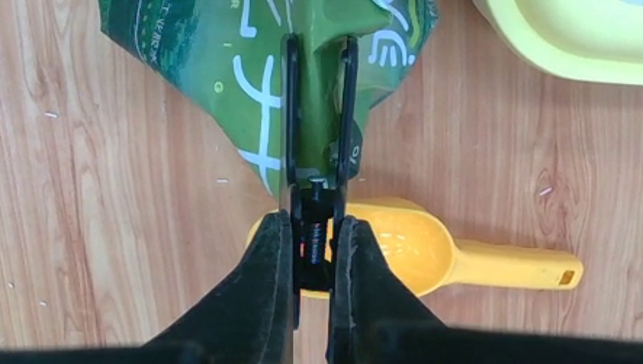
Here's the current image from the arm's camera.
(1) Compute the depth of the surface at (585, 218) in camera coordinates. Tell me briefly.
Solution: Close to 0.43 m.
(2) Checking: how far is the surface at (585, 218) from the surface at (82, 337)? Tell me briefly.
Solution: Best guess: 0.33 m.
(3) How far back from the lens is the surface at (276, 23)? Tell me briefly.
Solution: Depth: 0.18 m.
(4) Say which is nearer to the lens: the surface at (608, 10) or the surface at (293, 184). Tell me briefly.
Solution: The surface at (293, 184), by the look of it.
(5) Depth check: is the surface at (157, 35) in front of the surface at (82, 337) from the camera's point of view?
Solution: yes
